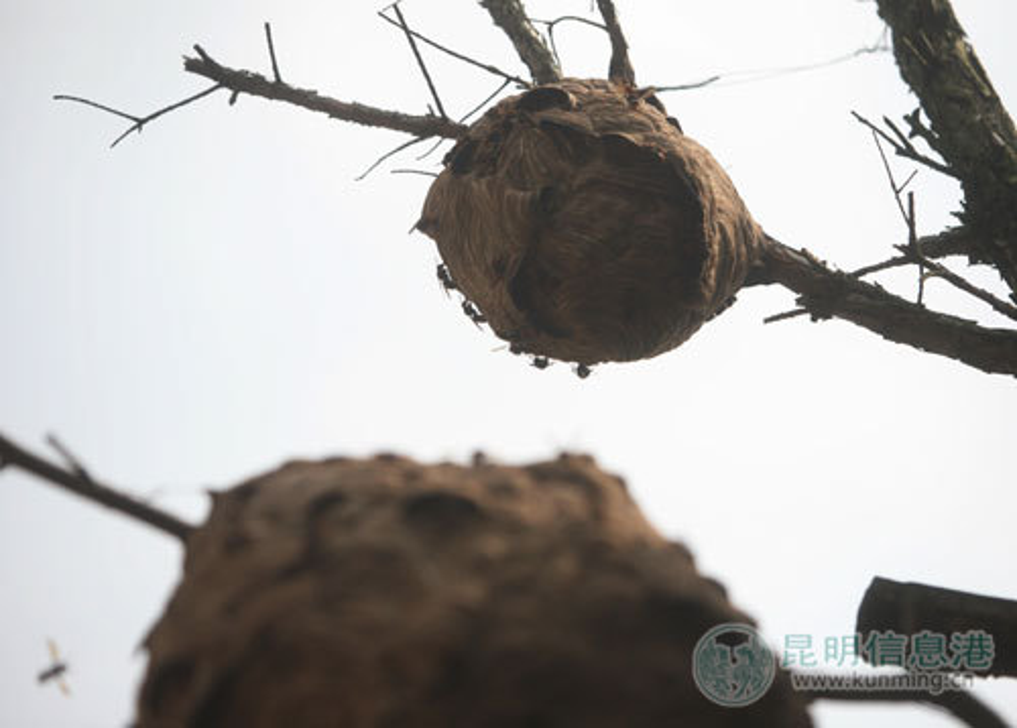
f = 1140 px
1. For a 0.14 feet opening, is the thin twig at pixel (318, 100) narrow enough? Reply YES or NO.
YES
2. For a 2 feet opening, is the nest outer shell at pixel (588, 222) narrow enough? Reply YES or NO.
YES
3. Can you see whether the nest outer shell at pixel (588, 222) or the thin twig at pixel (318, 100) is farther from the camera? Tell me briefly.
the thin twig
